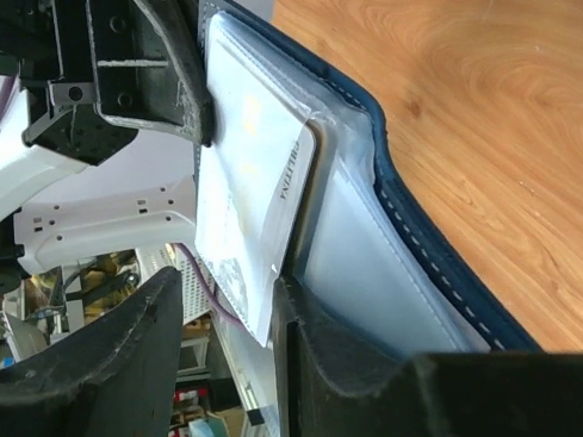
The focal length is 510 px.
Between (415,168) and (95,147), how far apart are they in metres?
0.270

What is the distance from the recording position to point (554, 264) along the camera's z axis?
343 millimetres

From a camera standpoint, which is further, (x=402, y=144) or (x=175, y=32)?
(x=402, y=144)

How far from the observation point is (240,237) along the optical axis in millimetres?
159

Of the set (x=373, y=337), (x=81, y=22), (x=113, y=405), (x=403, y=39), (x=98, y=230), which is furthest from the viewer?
(x=98, y=230)

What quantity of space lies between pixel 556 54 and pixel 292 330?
1.006 feet

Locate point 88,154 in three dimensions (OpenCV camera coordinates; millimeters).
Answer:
(-144, -46, 350)

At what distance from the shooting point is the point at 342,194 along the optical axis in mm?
115

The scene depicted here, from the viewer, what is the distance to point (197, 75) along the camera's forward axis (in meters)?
0.157

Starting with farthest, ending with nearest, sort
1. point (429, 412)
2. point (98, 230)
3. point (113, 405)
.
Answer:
point (98, 230)
point (113, 405)
point (429, 412)

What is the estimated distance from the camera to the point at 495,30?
1.205 feet

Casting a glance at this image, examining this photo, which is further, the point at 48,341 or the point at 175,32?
the point at 48,341

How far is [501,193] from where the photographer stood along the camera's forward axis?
0.377m

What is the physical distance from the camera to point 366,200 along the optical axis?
109mm

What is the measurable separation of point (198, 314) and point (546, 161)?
2.939 feet

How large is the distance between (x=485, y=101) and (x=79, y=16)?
0.944 feet

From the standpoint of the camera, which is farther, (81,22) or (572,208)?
(572,208)

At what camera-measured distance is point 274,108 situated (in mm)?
126

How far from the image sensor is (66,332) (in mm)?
941

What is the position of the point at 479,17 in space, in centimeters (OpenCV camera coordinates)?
(13.5, -14.5, 37.9)

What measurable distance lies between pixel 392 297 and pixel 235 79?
2.87 inches

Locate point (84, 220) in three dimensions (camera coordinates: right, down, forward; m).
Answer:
(-0.207, 0.002, 0.493)

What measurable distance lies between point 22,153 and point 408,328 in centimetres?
32.5
